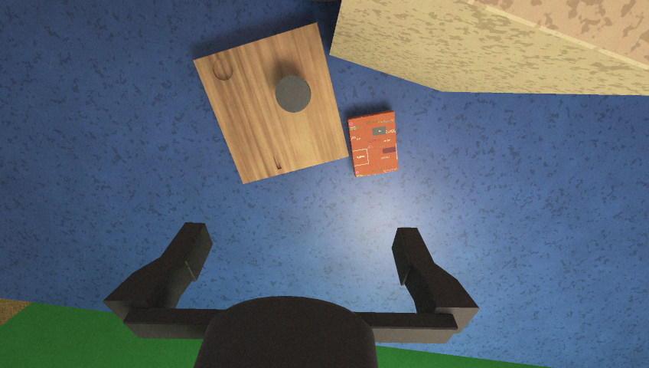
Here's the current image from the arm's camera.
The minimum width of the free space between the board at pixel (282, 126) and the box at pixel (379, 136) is 4mm.
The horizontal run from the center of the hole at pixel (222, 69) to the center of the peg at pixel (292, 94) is 76mm.
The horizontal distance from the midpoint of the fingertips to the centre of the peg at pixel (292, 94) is 72mm.
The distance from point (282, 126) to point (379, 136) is 108mm.
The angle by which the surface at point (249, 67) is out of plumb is 90 degrees.
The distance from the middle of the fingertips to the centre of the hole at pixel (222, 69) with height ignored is 129mm.
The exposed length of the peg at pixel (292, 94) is 20mm.
